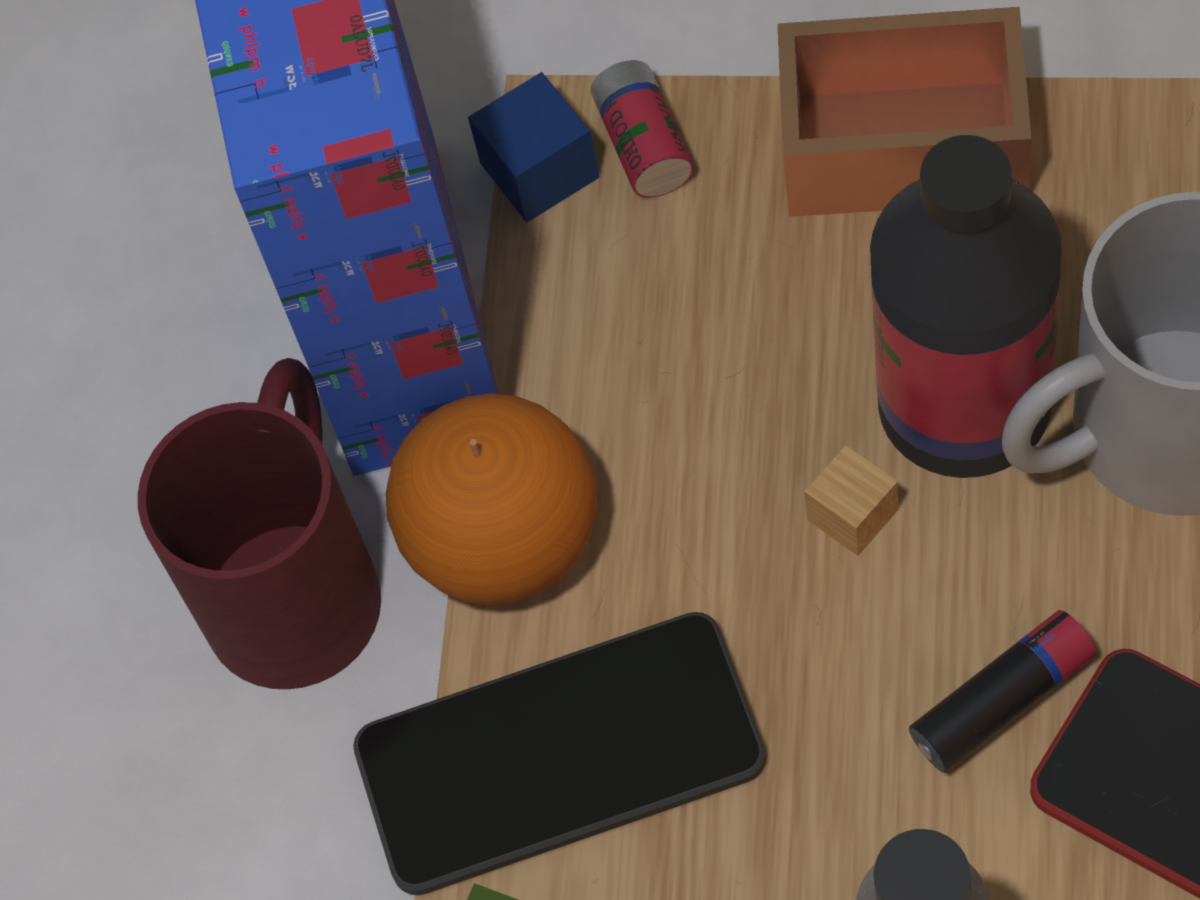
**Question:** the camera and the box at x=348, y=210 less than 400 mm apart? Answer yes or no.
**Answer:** no

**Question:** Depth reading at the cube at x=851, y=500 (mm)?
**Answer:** approximately 1064 mm

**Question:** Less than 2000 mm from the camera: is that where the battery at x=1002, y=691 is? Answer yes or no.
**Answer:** yes

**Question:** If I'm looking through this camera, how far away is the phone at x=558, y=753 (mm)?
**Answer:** approximately 1049 mm

